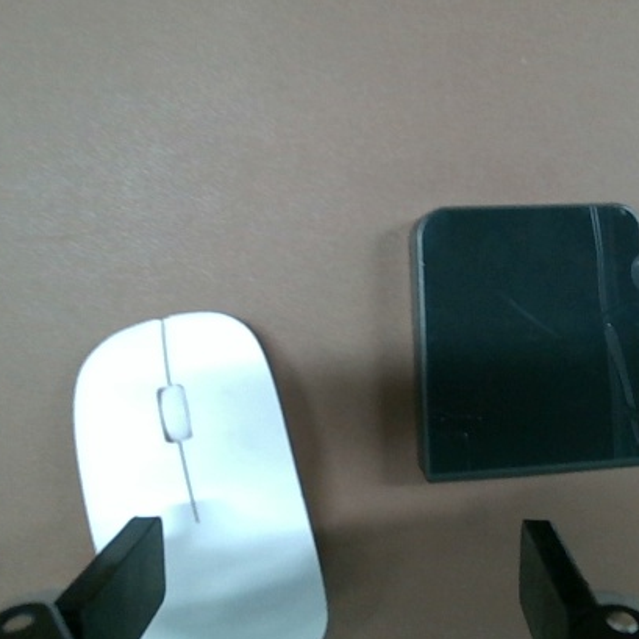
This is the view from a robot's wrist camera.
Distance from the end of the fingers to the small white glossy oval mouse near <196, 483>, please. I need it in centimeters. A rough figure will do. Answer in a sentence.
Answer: The distance from the fingertips to the small white glossy oval mouse near <196, 483> is 4 cm.
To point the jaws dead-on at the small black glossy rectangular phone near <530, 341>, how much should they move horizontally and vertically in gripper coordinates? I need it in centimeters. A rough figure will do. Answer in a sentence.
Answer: To line the gripper up with the small black glossy rectangular phone near <530, 341> in its own frame, it should move 6 cm right and 5 cm up.
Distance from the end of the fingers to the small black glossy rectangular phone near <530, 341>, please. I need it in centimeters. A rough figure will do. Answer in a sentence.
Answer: The distance from the fingertips to the small black glossy rectangular phone near <530, 341> is 8 cm.
